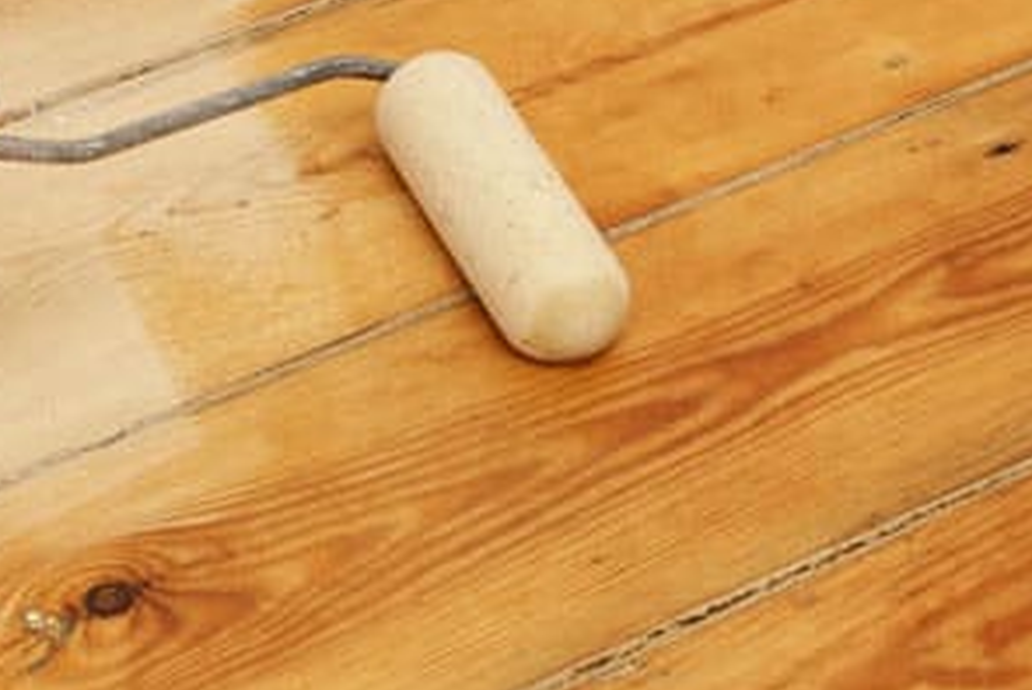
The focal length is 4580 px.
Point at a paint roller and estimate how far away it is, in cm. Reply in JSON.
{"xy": [411, 106], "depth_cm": 125.7}
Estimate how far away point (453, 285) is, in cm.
126.2
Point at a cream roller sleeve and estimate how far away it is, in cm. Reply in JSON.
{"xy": [502, 208], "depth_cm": 122.2}
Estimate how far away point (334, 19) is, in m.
1.338
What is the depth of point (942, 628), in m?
1.175
